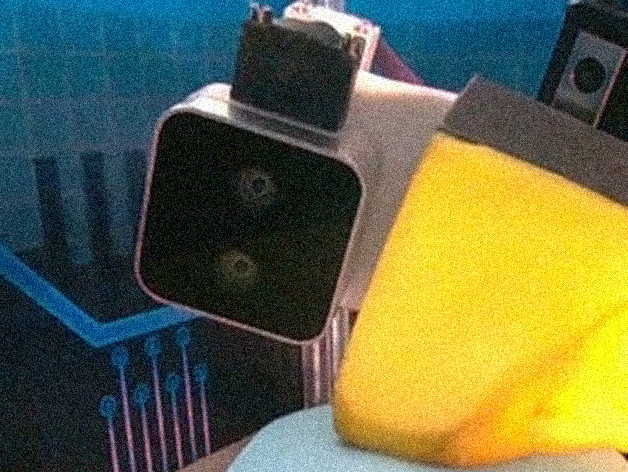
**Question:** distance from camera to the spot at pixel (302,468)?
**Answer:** 8 cm

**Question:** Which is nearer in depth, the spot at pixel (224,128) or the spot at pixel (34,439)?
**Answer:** the spot at pixel (224,128)

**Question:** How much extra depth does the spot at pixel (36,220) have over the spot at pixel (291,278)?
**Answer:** 52 cm

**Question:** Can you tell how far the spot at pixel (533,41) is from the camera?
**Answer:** 79 cm

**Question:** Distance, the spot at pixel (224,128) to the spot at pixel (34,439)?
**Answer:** 59 cm

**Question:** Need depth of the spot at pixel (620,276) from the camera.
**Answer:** 8 cm

